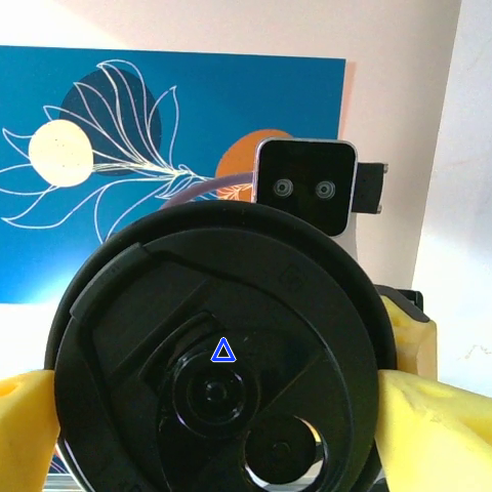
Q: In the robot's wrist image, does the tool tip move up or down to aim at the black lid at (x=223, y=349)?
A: up
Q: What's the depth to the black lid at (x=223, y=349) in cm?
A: 8.6
